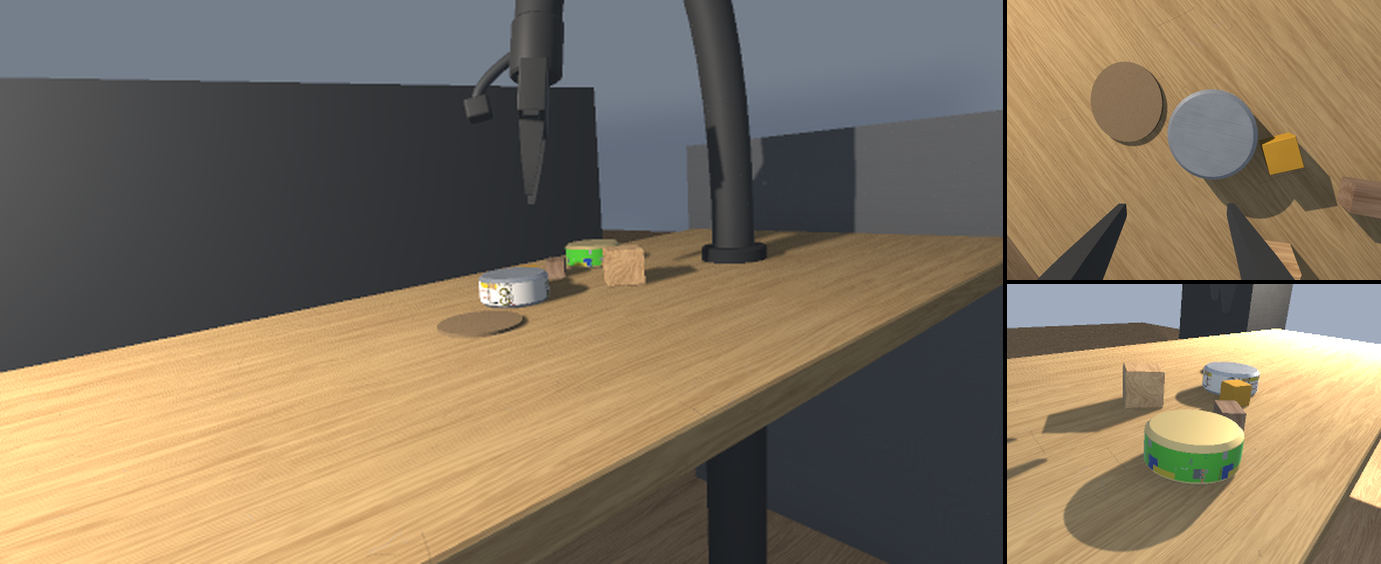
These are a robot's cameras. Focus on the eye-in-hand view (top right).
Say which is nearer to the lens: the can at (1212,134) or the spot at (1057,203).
The can at (1212,134) is closest.

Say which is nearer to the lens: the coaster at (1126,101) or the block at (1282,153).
The block is closest.

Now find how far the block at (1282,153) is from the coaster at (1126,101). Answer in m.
Looks like 0.172 metres.

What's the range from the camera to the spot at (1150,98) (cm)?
Close to 22.6 centimetres.

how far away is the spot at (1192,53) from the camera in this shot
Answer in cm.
Approximately 21.3 centimetres.

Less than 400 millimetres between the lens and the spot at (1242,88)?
Yes

